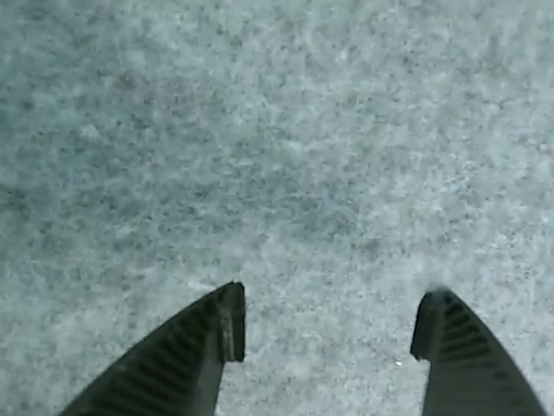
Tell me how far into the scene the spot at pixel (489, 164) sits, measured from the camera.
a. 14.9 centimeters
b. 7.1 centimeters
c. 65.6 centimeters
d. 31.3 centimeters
a
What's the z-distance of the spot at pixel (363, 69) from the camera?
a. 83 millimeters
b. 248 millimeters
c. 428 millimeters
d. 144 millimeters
d
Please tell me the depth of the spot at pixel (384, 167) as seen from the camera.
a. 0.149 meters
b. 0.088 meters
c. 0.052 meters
a
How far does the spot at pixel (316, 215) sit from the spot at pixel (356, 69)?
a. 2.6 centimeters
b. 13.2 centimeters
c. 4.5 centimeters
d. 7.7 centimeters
c
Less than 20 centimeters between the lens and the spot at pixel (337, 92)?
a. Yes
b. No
a
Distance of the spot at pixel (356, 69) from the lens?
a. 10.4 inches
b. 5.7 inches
b
